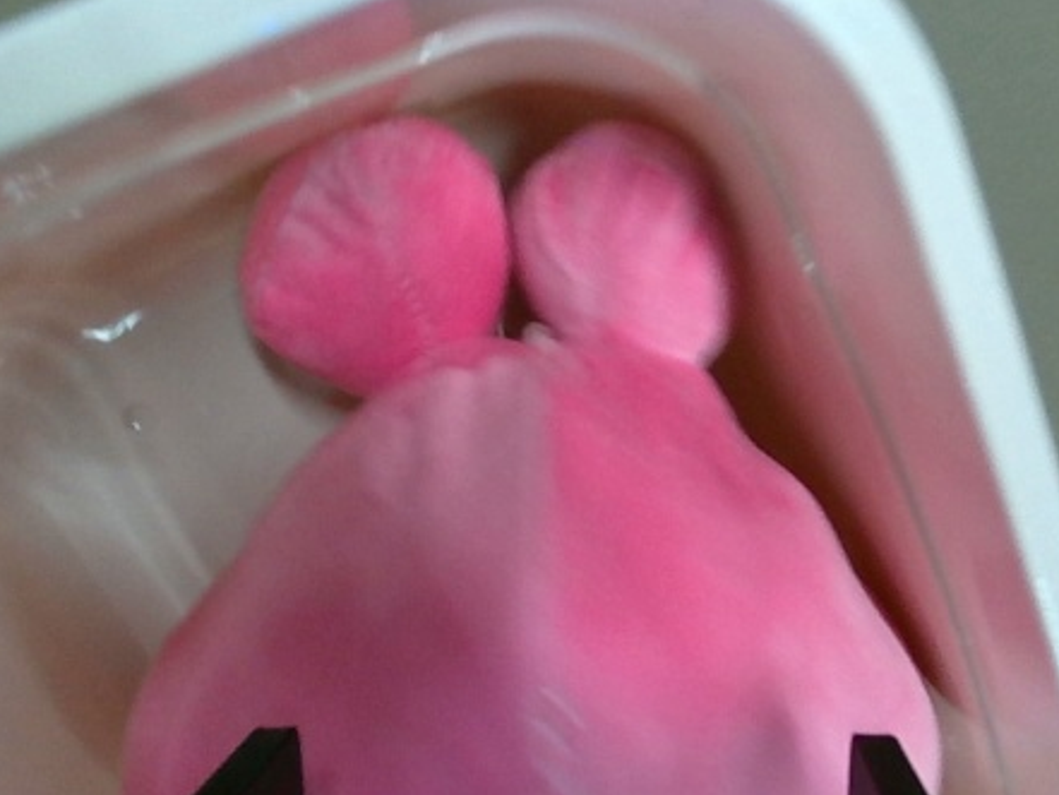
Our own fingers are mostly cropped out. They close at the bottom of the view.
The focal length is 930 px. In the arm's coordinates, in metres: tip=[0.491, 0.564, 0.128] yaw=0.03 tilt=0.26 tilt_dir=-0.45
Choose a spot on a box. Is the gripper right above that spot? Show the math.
Box: at (82, 421)
Spot straight below the gripper: (583, 749)
Gap right in the image ≈ -0.113 m
Gap up in the image ≈ 0.040 m
Image right, in the arm's axes = (cos(yaw), sin(yaw)) = (cos(0.03), sin(0.03)) = (1.000, 0.030)
Image up, in the arm's axes = (-sin(yaw), cos(yaw)) = (-0.030, 1.000)
Move = gap right * image right + gap up * image up = -0.113 * (1.000, 0.030) + 0.040 * (-0.030, 1.000) = (-0.114, 0.037) m
New position = tip + move = (0.491, 0.564) + (-0.114, 0.037) = (0.377, 0.601) m
Distance to move = sqrt((-0.114)^2 + 0.037^2) = 0.120 m
Lined up (within 0.02 m)? 0.120 >= 0.02, so no
